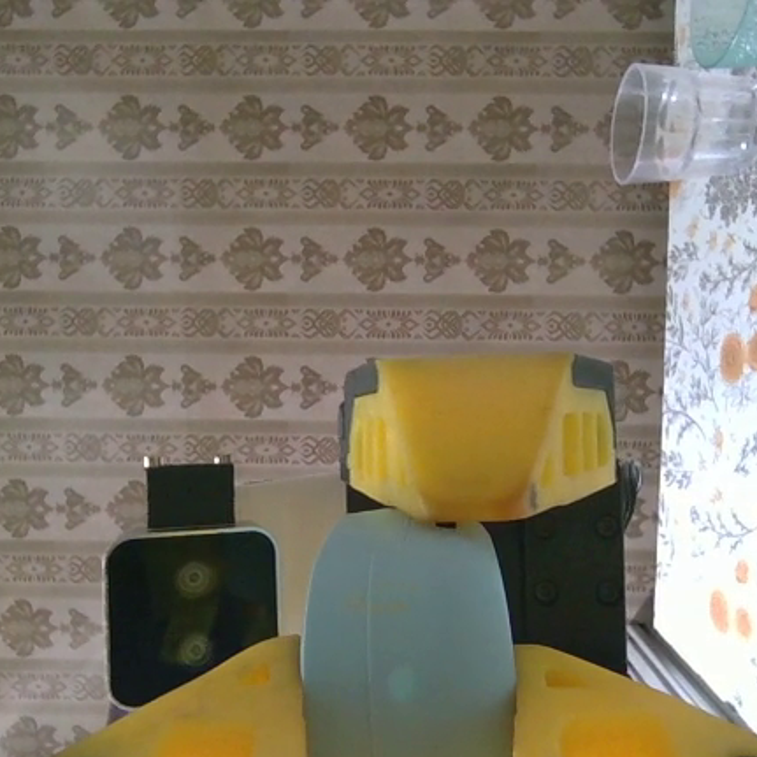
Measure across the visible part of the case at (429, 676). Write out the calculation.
Actual span ≈ 2.6 cm
Endpoints: (301, 676), (513, 676)
Span in the image = 513 − 301 = 212 px
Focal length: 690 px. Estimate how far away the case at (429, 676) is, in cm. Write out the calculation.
Depth = focal length × actual span / span in the image = 690 × 2.6 / 212 = 8.5 cm
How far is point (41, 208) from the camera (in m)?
0.757
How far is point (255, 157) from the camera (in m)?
0.750
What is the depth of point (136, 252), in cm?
76.0
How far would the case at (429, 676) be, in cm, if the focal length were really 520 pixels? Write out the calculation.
Depth = focal length × actual span / span in the image = 520 × 2.6 / 212 = 6.4 cm
